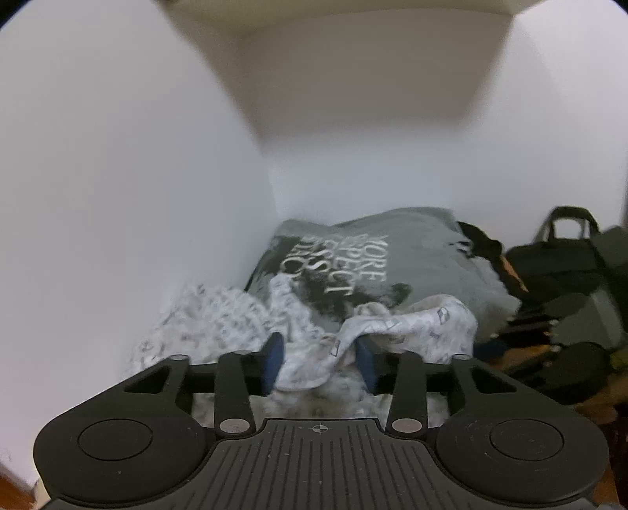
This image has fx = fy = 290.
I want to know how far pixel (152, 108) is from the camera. Roughly 24.5 cm.
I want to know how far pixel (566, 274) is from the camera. Roughly 44.6 cm.
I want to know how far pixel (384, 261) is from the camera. Roughly 39.3 cm.
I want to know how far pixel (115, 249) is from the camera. Roughly 20.9 cm.
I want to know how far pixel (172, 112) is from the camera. Roughly 27.8 cm.
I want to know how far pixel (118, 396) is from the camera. Roughly 6.0 cm.
